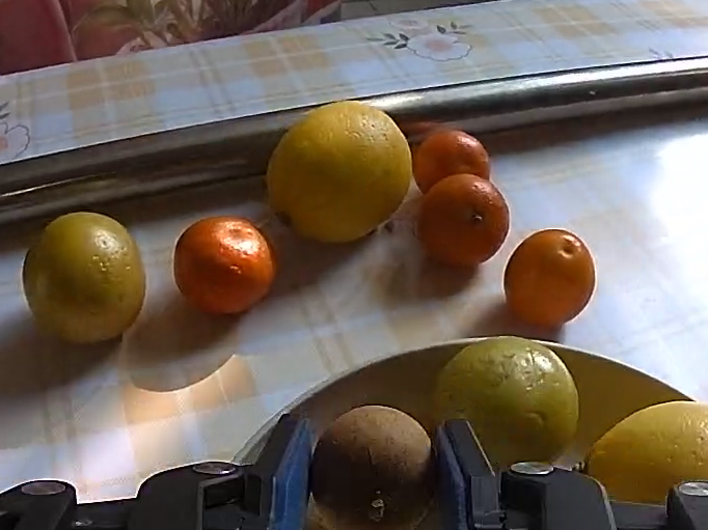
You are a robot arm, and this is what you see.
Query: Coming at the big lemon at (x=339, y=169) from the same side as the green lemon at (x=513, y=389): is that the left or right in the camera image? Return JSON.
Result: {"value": "right"}
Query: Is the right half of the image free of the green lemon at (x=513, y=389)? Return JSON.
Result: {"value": "no"}
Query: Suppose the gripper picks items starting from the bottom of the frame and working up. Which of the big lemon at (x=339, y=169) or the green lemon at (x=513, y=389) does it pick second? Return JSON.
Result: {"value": "the big lemon"}
